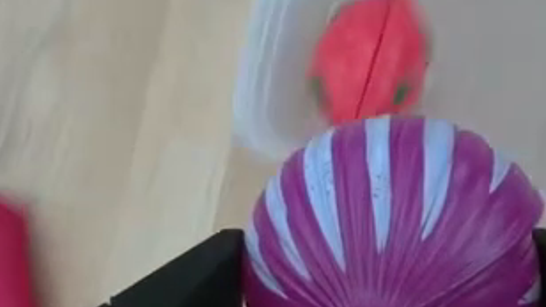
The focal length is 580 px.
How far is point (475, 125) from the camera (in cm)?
26.1
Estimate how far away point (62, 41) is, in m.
0.289
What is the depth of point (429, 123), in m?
0.098
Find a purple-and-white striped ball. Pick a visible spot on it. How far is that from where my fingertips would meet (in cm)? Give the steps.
Where the fingertips would meet: at (391, 260), depth ≈ 11.0 cm
Purple-and-white striped ball: at (390, 277), depth ≈ 8.5 cm
Forward = object depth - fingertip depth = 8.5 - 11.0 = -2.5 cm
Right of the fingertips ≈ -0.2 cm
Down from the fingertips ≈ -0.2 cm
Straight-line distance = √(forward² + right² + down²) = √((-2.5)² + (-0.2)² + (-0.2)²) = 2.5 cm
